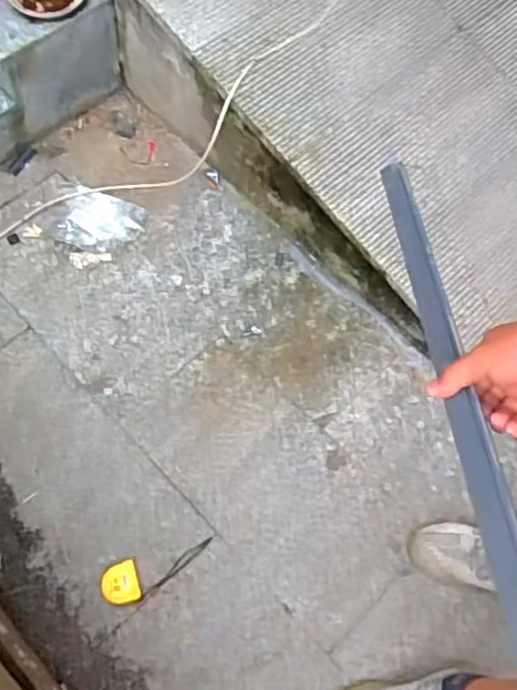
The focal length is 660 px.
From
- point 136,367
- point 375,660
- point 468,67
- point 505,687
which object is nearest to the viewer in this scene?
point 505,687

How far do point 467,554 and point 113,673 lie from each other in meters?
0.653

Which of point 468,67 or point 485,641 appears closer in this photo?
point 485,641

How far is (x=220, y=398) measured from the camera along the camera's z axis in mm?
1356

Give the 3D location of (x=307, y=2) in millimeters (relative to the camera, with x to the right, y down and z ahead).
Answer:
(109, -764, 1451)

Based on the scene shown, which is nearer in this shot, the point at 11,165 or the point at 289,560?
the point at 289,560

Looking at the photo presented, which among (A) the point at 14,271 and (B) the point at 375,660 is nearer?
(B) the point at 375,660

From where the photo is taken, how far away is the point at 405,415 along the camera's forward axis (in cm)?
134.5

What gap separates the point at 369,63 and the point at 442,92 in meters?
0.180

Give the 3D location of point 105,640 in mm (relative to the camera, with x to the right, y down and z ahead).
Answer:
(-269, 519, 1159)

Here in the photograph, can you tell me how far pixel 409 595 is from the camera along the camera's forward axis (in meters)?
1.206

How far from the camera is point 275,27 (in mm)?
1414

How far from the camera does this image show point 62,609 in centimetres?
117.5

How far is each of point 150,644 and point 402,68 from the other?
1289mm

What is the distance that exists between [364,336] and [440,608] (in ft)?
1.802

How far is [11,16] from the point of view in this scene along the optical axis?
1.454m

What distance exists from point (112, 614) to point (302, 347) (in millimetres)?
637

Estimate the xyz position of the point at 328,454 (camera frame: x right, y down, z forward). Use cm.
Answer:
(13.8, 21.7, 130.5)

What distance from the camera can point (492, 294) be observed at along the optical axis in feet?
4.480

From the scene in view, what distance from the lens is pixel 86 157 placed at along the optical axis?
1.641 m

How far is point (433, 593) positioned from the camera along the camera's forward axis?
1.211 metres

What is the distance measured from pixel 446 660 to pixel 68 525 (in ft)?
2.388

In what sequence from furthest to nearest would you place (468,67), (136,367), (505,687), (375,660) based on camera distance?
(468,67) > (136,367) > (375,660) > (505,687)
